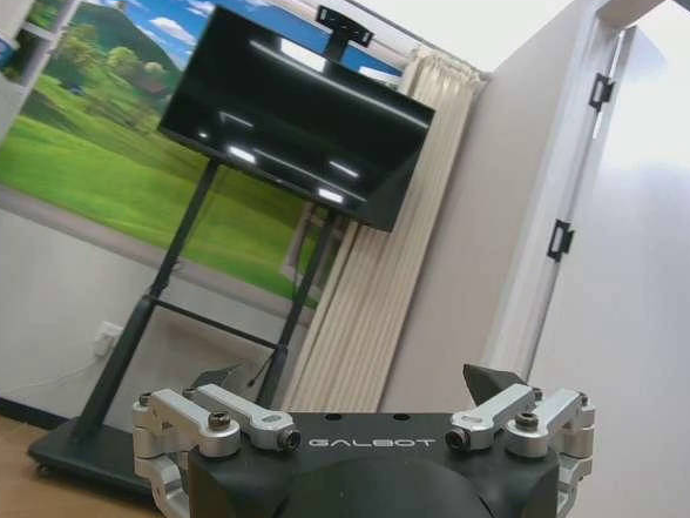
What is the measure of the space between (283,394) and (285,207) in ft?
2.600

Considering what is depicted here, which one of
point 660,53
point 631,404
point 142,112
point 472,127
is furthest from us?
point 472,127

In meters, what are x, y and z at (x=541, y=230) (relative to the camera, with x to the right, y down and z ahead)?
(0.601, -0.086, 1.423)

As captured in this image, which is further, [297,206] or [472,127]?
[472,127]

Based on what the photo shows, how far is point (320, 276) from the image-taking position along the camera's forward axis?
2.012 meters

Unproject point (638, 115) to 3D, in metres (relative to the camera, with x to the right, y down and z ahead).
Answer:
(1.008, -0.492, 1.603)

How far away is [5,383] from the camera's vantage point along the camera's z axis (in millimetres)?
1645

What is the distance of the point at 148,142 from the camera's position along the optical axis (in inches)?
74.06

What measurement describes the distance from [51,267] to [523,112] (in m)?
1.934

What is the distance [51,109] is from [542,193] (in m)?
1.852

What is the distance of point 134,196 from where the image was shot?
1.842 meters

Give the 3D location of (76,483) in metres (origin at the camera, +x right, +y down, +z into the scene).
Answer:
(-0.805, 0.674, 1.341)

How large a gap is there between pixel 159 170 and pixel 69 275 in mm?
537

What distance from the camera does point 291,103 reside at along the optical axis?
1.803 m

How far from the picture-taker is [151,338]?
70.87 inches

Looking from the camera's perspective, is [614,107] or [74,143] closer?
[614,107]

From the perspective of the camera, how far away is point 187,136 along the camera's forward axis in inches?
66.44

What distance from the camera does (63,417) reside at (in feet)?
5.513

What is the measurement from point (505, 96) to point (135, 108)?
1579 mm

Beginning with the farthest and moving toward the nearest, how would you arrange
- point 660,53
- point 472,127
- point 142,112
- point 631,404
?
point 472,127 > point 142,112 > point 660,53 > point 631,404

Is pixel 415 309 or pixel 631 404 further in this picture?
pixel 415 309

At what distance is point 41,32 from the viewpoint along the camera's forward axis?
1817 millimetres

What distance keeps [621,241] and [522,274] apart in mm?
405
